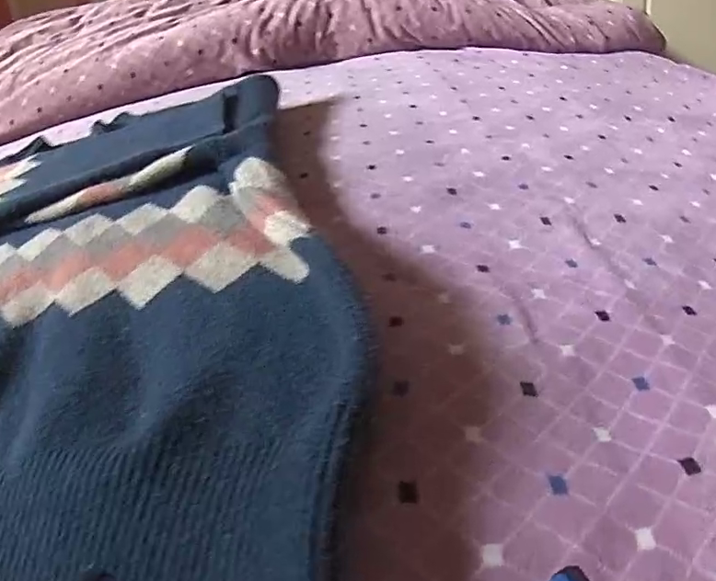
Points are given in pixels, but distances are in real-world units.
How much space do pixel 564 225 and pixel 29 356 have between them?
0.318 meters

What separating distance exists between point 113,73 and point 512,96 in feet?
1.874

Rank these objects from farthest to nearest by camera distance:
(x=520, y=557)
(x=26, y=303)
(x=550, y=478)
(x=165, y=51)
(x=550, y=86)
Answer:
(x=165, y=51), (x=550, y=86), (x=26, y=303), (x=550, y=478), (x=520, y=557)

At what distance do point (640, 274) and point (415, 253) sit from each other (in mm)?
128

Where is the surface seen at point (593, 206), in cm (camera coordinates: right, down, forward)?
(15.6, -6.2, 35.7)

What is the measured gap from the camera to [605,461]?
0.183 metres

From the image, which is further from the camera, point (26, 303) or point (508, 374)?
point (26, 303)

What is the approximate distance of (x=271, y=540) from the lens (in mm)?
155

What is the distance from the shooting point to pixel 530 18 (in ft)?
2.643

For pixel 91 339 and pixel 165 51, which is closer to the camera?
pixel 91 339

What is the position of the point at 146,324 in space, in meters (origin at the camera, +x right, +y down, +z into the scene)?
(-0.107, 0.014, 0.276)

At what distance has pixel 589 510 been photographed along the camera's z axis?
16.5cm

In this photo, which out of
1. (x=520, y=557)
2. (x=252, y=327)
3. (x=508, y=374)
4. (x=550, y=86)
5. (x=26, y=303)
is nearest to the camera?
(x=520, y=557)

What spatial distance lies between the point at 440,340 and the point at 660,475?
113 mm

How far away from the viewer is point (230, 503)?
17.3cm

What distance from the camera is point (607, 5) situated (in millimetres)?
860

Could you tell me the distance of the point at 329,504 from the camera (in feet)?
0.531

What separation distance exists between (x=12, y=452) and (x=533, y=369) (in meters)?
0.225

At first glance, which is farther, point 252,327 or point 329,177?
point 329,177

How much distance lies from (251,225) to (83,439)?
185 millimetres

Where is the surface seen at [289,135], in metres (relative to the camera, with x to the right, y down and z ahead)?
(-0.062, -0.148, 0.521)

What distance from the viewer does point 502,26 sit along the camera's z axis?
0.798 metres

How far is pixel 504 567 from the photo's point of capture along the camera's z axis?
0.495ft
